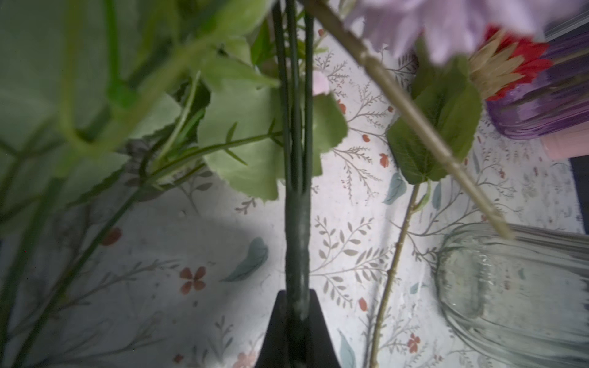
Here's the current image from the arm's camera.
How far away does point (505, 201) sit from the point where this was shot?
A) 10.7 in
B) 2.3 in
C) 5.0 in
A
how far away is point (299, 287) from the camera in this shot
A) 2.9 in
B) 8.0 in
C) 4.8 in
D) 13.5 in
A
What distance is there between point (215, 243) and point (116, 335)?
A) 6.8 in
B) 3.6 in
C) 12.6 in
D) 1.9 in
D
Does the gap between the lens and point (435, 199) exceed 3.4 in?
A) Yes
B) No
A
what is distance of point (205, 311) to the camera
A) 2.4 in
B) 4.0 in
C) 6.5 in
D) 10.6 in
B
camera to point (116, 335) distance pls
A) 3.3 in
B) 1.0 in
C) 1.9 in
A
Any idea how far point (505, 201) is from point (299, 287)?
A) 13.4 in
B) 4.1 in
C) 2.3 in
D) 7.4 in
A
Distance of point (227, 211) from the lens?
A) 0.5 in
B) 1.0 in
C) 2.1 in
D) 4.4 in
D
